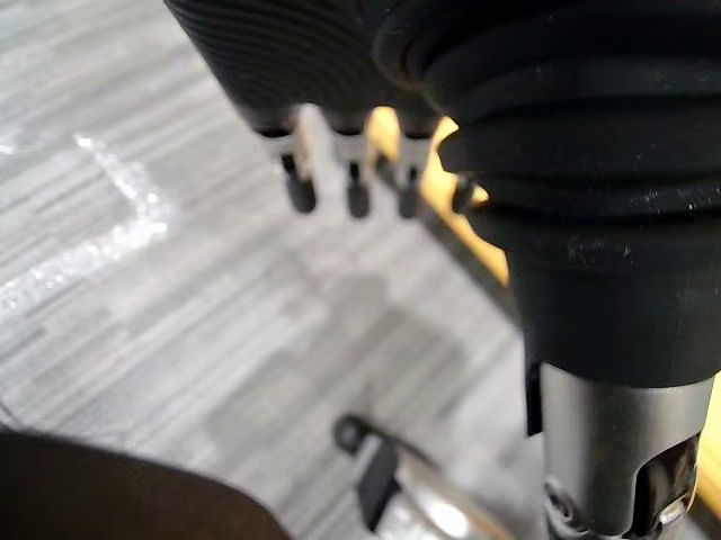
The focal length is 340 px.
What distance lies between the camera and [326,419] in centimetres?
52.8

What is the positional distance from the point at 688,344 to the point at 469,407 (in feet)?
1.76

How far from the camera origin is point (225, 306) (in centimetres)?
55.3

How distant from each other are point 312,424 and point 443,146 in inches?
20.59

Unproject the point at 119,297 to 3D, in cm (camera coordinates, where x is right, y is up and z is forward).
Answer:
(-39.1, -2.9, 53.4)

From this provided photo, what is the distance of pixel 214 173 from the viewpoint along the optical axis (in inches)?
24.29

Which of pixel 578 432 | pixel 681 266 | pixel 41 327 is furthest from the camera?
pixel 41 327

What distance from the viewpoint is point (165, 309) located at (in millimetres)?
538

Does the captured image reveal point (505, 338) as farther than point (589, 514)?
Yes

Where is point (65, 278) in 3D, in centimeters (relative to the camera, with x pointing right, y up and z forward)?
(-47.2, 0.1, 53.0)

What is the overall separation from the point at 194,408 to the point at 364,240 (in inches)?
14.96

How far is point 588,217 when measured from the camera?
0.206 ft

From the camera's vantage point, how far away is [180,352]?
523 mm

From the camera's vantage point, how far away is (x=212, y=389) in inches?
20.29

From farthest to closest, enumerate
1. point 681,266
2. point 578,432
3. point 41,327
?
point 41,327, point 578,432, point 681,266

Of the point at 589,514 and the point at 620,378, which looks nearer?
the point at 620,378

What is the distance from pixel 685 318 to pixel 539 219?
0.04 meters

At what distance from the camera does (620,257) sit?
0.07 m

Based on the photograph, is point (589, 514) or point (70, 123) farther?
point (70, 123)

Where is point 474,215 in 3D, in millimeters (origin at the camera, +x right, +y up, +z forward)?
(23, 14, 76)

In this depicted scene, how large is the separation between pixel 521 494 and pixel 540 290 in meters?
0.60

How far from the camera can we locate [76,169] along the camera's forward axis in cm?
58.3

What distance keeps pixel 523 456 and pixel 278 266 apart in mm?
508
